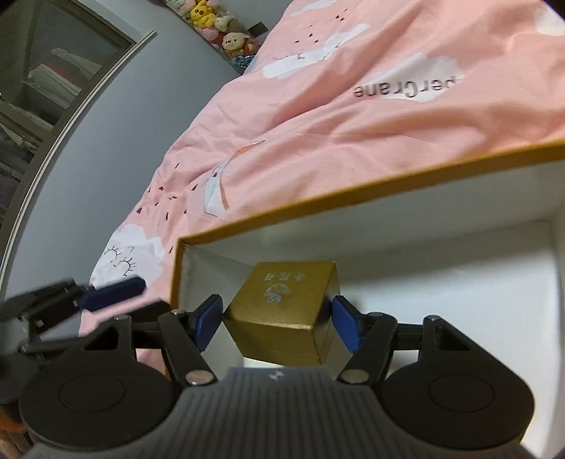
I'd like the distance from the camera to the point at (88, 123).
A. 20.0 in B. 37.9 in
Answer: B. 37.9 in
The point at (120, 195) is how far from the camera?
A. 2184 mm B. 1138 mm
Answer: B. 1138 mm
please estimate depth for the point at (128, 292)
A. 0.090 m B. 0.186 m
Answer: B. 0.186 m
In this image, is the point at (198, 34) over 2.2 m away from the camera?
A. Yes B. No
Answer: B. No
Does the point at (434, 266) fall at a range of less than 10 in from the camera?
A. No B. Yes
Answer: B. Yes
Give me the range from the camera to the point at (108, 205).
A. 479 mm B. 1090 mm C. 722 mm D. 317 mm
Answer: B. 1090 mm
